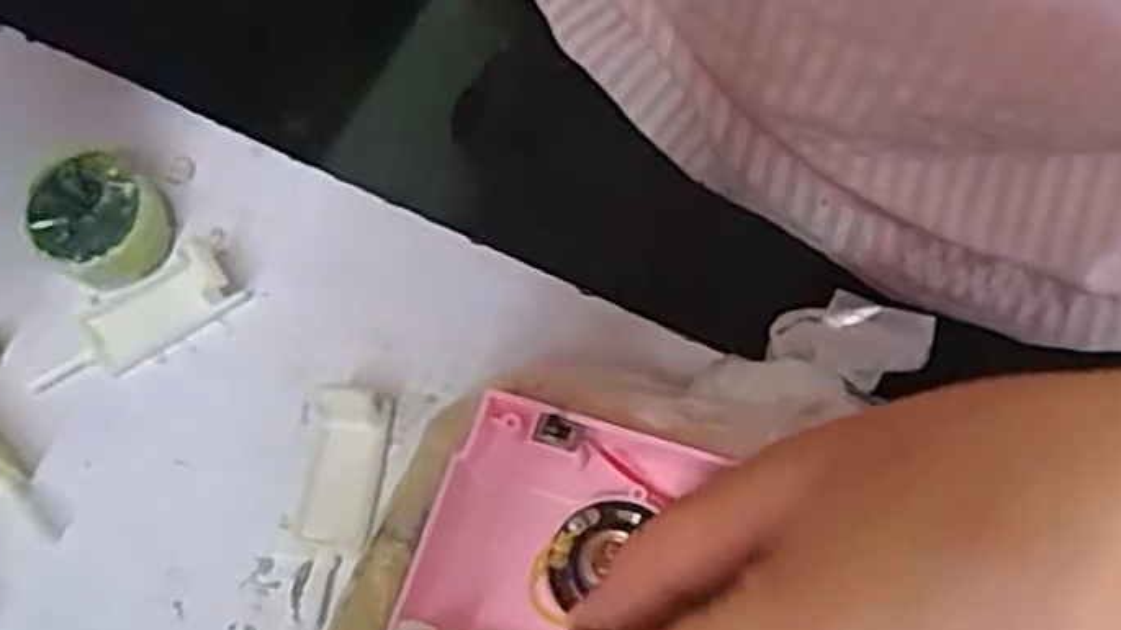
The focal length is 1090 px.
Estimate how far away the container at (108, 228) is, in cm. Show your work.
Endpoints: (22, 221), (173, 221)
True size ≈ 4.0 cm
Apparent size = 173 - 22 = 151 px
Depth = focal length * true size / apparent size = 1090 * 4.0 / 151 = 28.9 cm
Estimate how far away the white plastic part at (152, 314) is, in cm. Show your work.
Endpoints: (28, 388), (223, 267)
True size ≈ 6.0 cm
Apparent size = sqrt((223 - 28)^2 + (388 - 267)^2) = 229 px
Depth = focal length * true size / apparent size = 1090 * 6.0 / 229 = 28.6 cm
